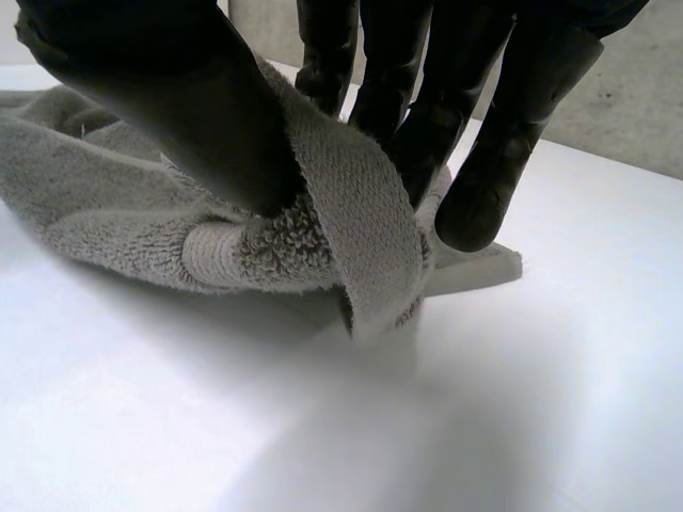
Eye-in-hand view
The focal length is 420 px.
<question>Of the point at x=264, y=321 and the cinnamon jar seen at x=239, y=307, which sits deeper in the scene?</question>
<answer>no cinnamon jar visible</answer>
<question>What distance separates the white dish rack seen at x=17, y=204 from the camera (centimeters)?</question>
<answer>can't see any white dish rack</answer>
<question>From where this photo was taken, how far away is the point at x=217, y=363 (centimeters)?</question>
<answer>19.7</answer>
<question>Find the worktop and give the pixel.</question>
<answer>x=319, y=426</answer>
